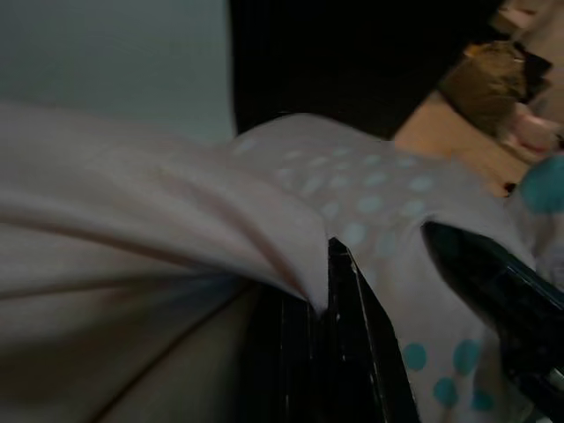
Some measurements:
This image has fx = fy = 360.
- depth of the point at (459, 333): 0.129 meters.
- distance camera to the point at (333, 311): 0.074 meters.
- viewer distance to the point at (107, 224): 0.076 meters.
- real distance the point at (400, 182) to the point at (459, 333): 0.076 meters.
